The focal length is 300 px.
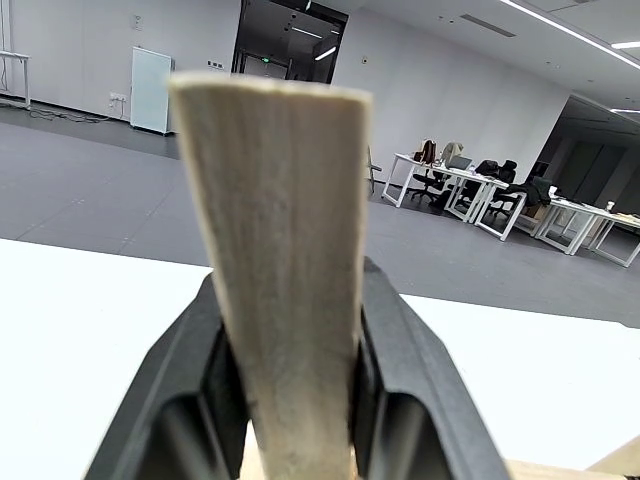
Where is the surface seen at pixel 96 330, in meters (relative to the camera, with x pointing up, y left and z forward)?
(-0.081, 0.213, 0.300)

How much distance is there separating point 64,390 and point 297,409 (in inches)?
10.80

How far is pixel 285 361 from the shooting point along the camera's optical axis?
0.061 meters

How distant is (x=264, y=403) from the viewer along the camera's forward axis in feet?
0.214

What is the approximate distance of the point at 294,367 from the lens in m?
0.061

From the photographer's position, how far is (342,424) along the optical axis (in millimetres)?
68

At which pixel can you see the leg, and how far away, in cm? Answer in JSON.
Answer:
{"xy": [281, 251], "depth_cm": 5.8}

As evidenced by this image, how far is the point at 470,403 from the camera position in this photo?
56 millimetres

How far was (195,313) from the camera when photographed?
62 mm

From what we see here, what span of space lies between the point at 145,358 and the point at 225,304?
0.018 m

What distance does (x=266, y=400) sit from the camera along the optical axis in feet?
0.213

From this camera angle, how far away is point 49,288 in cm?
33.0

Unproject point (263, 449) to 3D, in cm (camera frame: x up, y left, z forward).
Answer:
(-4.8, 1.2, 7.3)

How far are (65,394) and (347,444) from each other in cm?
27.4
